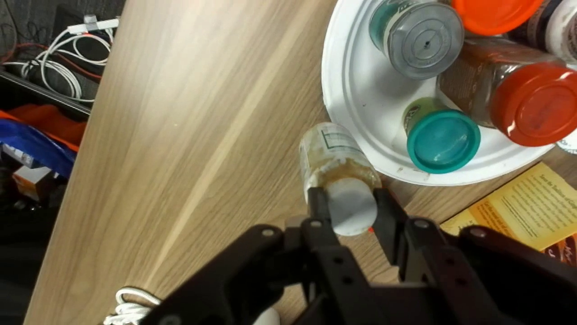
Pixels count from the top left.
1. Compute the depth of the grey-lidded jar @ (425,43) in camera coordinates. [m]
The depth is 0.199 metres.
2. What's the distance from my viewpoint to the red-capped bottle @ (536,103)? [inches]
Somewhere near 6.8 inches.
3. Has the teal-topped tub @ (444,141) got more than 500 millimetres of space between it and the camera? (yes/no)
no
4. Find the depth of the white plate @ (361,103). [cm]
Approximately 28.5 centimetres.
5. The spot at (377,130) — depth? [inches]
Around 11.6 inches.
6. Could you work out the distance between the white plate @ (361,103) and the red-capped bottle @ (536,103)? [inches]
Around 5.2 inches.
